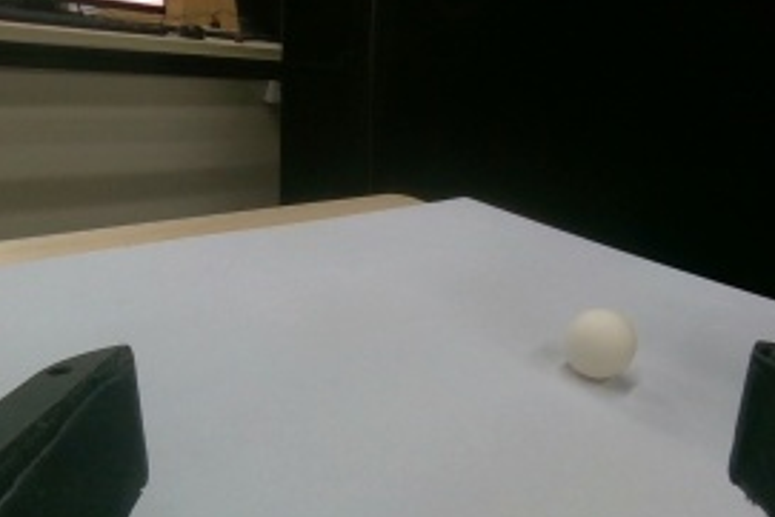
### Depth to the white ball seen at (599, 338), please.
34.0 cm

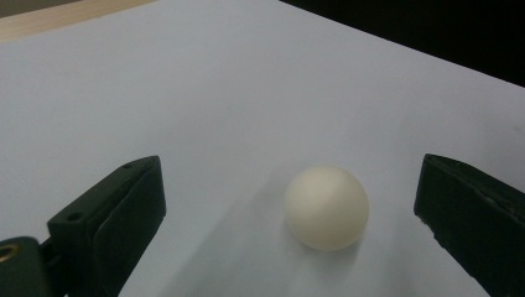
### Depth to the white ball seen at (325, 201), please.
11.5 cm

